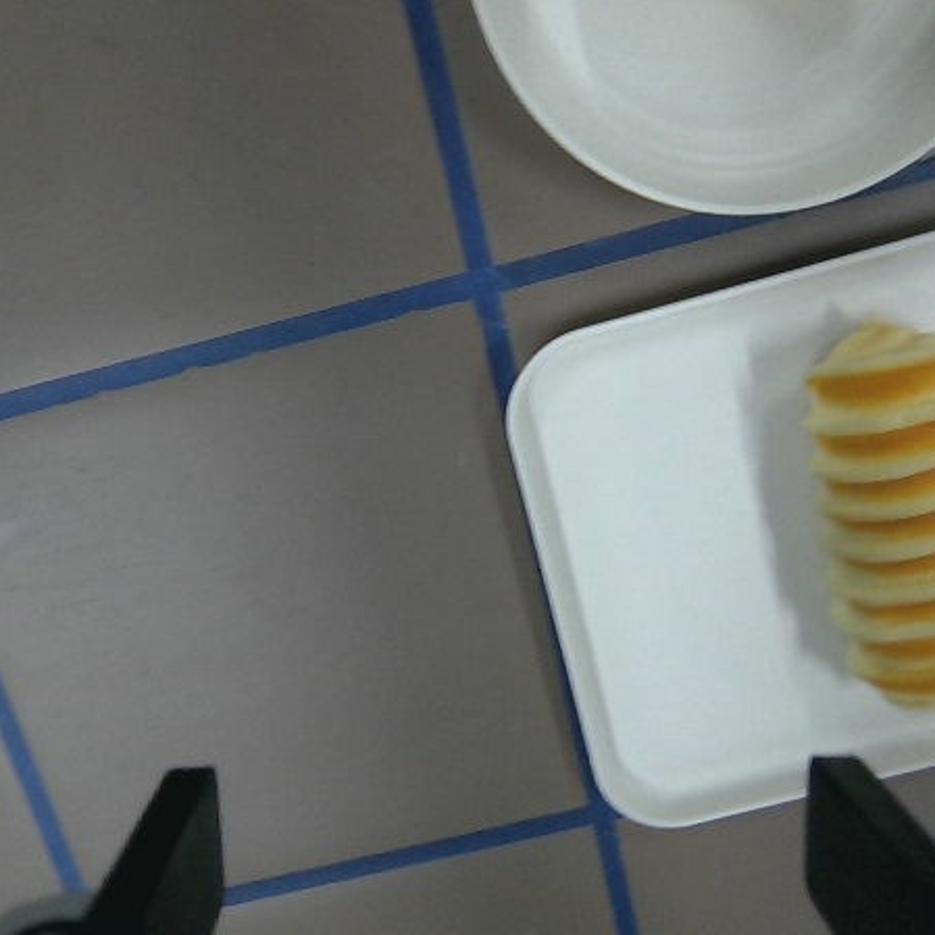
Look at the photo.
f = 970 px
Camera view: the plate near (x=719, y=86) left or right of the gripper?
right
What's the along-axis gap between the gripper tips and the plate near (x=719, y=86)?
20.2 centimetres
